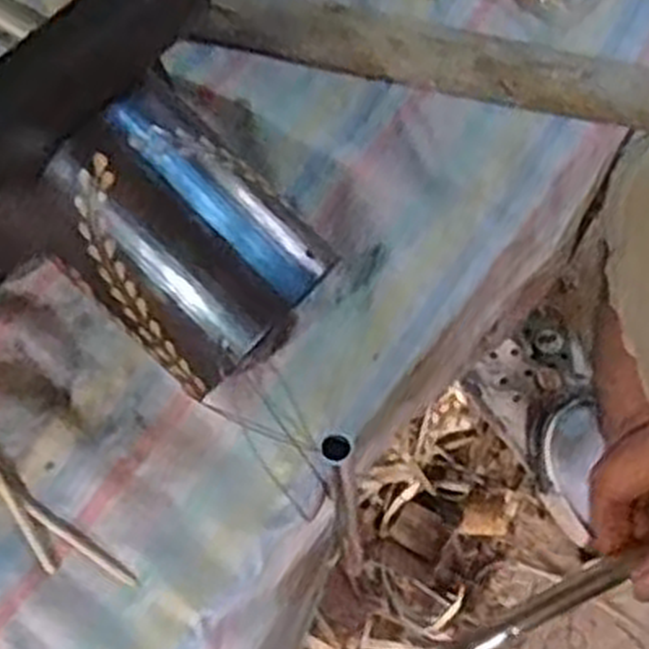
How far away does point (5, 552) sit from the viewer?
0.398 meters

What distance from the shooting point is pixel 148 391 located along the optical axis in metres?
0.426

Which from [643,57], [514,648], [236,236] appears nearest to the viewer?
[236,236]

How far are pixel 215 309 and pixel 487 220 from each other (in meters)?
0.153

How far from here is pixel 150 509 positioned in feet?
1.328

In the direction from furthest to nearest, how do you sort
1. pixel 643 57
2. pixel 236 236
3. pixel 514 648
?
pixel 514 648, pixel 643 57, pixel 236 236

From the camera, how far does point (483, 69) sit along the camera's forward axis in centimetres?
47.7

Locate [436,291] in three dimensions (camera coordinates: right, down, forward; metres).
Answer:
(0.051, -0.014, 0.438)

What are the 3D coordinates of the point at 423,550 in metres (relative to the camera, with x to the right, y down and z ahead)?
(0.094, 0.211, 0.907)

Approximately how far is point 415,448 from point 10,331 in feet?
1.813

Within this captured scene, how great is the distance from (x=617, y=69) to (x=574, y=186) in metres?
0.064

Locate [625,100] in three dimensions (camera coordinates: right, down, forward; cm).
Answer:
(14.7, -10.9, 47.1)

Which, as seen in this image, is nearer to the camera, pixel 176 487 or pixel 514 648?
pixel 176 487

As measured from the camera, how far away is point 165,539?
399 millimetres

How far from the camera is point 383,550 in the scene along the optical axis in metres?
0.896

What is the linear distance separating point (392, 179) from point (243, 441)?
142 millimetres

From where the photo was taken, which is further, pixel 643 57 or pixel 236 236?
pixel 643 57

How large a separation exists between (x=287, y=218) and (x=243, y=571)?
0.140m

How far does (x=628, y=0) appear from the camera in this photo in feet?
1.633

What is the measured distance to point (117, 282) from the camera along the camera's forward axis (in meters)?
0.364

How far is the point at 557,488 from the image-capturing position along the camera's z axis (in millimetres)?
888

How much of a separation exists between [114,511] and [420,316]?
15.1cm
